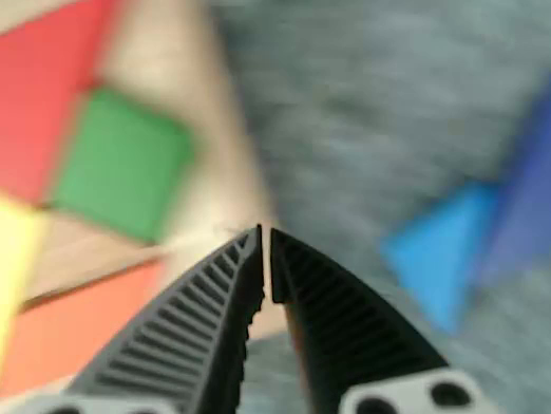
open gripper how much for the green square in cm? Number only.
3.3

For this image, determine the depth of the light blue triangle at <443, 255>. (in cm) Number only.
13.8

